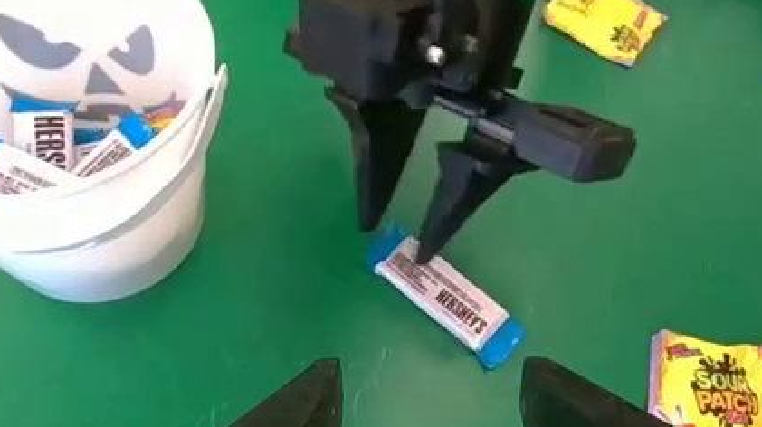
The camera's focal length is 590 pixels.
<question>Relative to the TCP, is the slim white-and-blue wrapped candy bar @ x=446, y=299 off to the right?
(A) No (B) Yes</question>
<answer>B</answer>
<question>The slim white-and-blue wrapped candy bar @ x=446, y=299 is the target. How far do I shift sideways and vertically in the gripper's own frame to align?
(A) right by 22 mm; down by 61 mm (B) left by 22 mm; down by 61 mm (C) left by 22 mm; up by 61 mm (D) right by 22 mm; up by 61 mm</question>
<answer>A</answer>
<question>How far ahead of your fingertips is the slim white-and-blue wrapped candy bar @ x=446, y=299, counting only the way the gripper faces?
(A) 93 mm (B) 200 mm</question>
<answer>B</answer>
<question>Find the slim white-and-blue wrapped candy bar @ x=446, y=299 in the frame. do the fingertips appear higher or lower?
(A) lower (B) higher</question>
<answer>A</answer>
